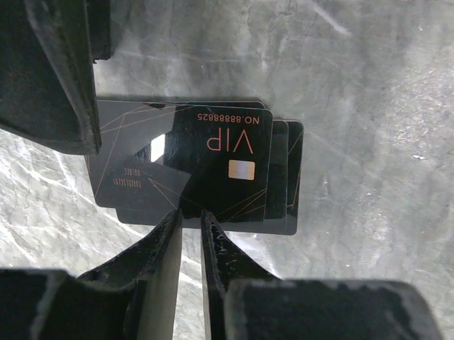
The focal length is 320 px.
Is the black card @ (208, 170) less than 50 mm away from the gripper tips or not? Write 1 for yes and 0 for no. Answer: 1
